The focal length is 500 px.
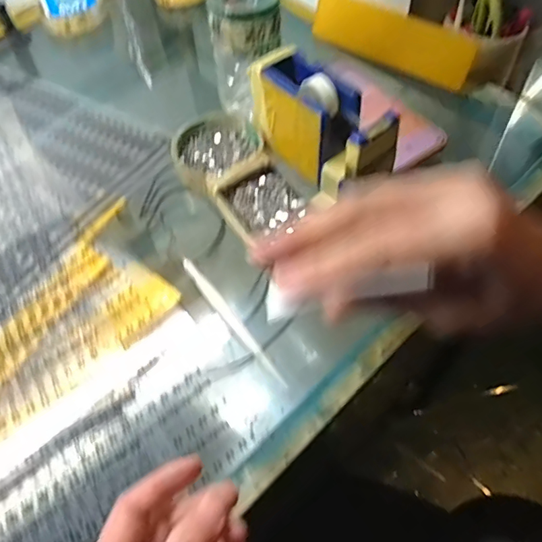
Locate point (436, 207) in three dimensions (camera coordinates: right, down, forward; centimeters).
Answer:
(6.4, -2.5, 19.1)

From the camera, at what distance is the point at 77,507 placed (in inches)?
11.94

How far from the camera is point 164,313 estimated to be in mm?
369

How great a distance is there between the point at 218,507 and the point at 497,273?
16.7 cm

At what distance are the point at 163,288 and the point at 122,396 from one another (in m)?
0.09

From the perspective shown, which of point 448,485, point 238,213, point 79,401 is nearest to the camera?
point 79,401

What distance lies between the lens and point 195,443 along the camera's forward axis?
0.32m

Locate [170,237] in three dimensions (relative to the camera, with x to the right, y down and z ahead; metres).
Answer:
(-0.133, -0.044, 0.652)

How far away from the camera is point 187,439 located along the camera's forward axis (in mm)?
322

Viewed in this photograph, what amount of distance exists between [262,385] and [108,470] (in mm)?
111

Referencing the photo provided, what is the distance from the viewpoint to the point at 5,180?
46.1cm

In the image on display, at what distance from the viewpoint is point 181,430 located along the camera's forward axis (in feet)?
1.06

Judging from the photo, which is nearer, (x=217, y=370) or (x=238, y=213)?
(x=217, y=370)

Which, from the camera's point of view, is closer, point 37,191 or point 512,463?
point 37,191

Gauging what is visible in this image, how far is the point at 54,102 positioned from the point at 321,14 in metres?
0.31

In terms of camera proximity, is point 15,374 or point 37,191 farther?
point 37,191

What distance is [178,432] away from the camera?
0.32 metres

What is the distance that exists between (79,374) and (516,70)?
553 mm

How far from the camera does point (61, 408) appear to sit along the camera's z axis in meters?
0.33

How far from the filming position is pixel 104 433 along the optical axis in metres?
0.32

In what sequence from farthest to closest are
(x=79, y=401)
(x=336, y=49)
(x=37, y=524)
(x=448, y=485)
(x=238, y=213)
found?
1. (x=448, y=485)
2. (x=336, y=49)
3. (x=238, y=213)
4. (x=79, y=401)
5. (x=37, y=524)

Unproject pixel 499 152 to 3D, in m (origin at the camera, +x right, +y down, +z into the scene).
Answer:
(0.251, -0.130, 0.544)

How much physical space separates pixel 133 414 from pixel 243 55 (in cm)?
31.0
